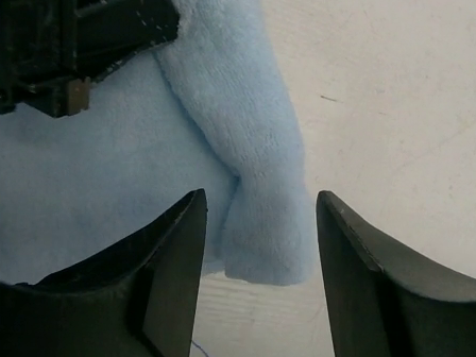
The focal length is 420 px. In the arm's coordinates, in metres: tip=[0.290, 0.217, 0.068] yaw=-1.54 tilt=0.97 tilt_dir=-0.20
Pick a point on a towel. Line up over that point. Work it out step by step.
Towel: at (26, 191)
Where the gripper would land: (234, 196)
Gap right in the image ≈ -0.088 m
Gap up in the image ≈ 0.003 m
Image right, in the arm's axes = (cos(yaw), sin(yaw)) = (cos(-1.54), sin(-1.54)) = (0.031, -1.000)
Image up, in the arm's axes = (-sin(yaw), cos(yaw)) = (1.000, 0.031)
Move = gap right × image right + gap up × image up = -0.088 × (0.031, -1.000) + 0.003 × (1.000, 0.031) = (0.000, 0.088) m
New position = tip + move = (0.290, 0.217) + (0.000, 0.088) = (0.290, 0.305) m
Length of the move = √(0.000² + 0.088²) = 0.088 m
Lined up before the move (within 0.02 m)? 0.088 ≥ 0.02, so no
